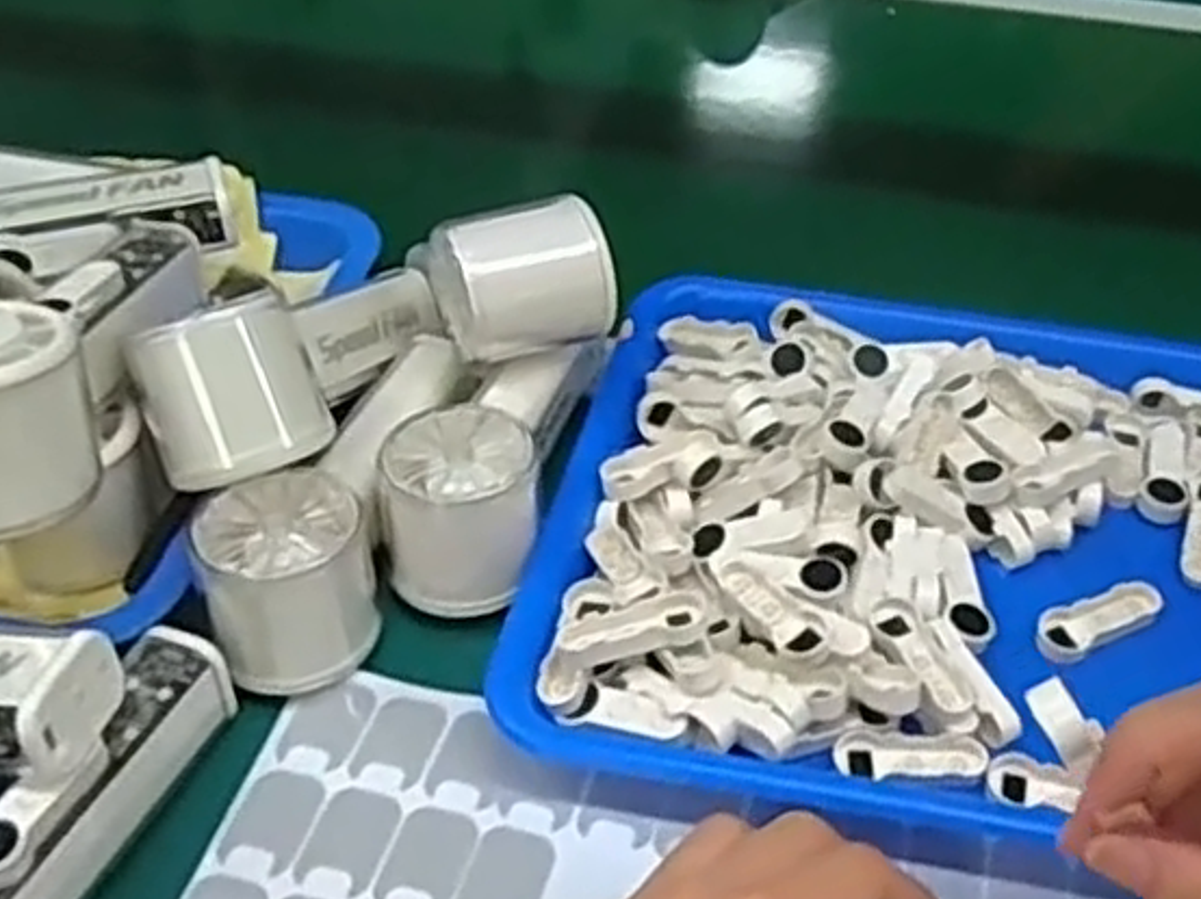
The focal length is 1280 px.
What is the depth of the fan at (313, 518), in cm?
48.0
